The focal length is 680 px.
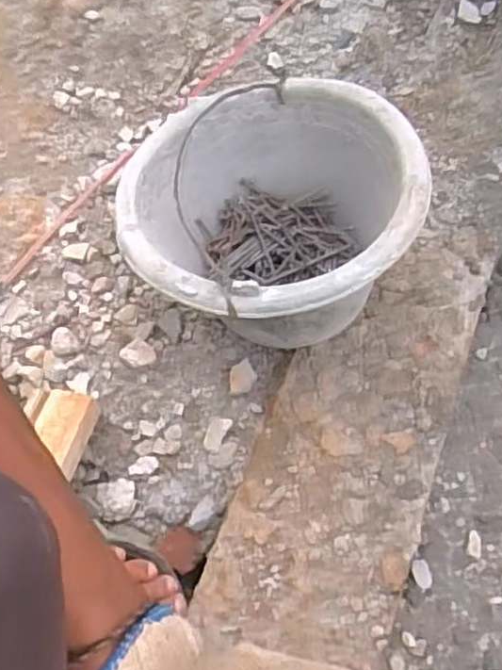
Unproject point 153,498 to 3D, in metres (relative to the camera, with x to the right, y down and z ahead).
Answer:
(-0.090, 0.151, 0.648)

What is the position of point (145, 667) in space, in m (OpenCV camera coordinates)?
(-0.043, 0.132, 0.286)

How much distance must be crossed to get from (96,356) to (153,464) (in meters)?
0.119

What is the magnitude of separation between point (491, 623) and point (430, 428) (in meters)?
0.166

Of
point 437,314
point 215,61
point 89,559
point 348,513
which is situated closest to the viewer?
point 89,559

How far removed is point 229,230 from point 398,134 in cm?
20.0

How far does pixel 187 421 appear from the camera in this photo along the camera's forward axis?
0.665 meters

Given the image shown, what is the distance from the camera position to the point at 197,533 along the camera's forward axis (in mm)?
631

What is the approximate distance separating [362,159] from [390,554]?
1.116 feet

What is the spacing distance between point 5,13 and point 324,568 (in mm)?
783

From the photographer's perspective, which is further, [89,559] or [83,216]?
[83,216]

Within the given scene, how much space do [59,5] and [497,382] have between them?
27.20 inches

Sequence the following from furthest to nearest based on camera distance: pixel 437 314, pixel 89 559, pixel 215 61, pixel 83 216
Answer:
pixel 215 61, pixel 83 216, pixel 437 314, pixel 89 559

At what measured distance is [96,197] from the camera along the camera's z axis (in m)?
0.747

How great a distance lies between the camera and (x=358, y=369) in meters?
0.638

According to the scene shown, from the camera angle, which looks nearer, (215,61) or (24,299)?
(24,299)

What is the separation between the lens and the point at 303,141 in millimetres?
648

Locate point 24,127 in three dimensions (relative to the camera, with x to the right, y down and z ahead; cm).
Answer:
(-27.7, -25.3, 80.3)

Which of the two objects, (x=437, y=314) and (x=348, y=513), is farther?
(x=437, y=314)

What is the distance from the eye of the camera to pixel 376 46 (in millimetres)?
815

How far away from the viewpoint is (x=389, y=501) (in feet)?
1.970

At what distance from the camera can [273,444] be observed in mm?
624

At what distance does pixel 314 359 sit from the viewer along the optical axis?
646mm
